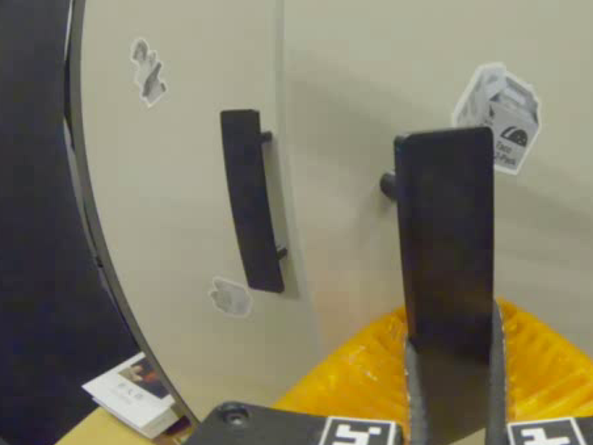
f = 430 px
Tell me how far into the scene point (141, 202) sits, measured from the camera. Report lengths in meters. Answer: 0.393 m
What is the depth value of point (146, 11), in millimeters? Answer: 321 mm
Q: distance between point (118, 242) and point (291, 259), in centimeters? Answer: 21.0 cm
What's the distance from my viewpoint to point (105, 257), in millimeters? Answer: 434 mm
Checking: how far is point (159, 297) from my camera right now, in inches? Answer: 17.3 in
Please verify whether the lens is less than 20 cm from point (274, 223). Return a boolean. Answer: false
